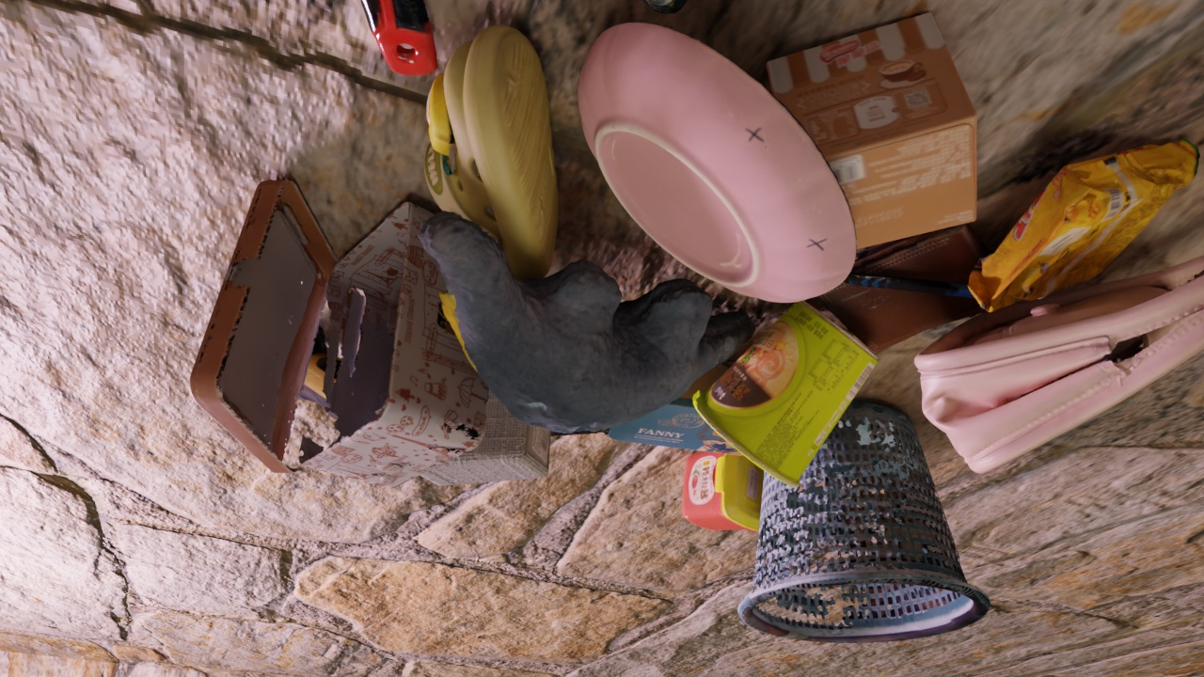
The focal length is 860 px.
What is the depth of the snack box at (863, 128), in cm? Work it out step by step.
Edges: (853, 34), (917, 235)
Physical span ≈ 11.9 cm
Apparent span = √((917 − 853)² + (235 − 34)²) = 211 px
Depth = focal length × physical span / apparent span = 860 × 11.9 / 211 = 48.5 cm
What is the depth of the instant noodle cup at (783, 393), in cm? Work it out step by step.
Edges: (834, 322), (740, 453)
Physical span ≈ 13.2 cm
Apparent span = √((834 − 740)² + (453 − 322)²) = 161 px
Depth = focal length × physical span / apparent span = 860 × 13.2 / 161 = 70.5 cm
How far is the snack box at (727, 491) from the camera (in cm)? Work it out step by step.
Edges: (682, 491), (761, 491)
Physical span ≈ 8.7 cm
Apparent span = 761 − 682 = 79 px
Depth = focal length × physical span / apparent span = 860 × 8.7 / 79 = 94.7 cm
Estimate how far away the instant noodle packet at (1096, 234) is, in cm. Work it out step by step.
Edges: (1155, 144), (990, 312)
Physical span ≈ 15.6 cm
Apparent span = √((1155 − 990)² + (312 − 144)²) = 235 px
Depth = focal length × physical span / apparent span = 860 × 15.6 / 235 = 57.1 cm
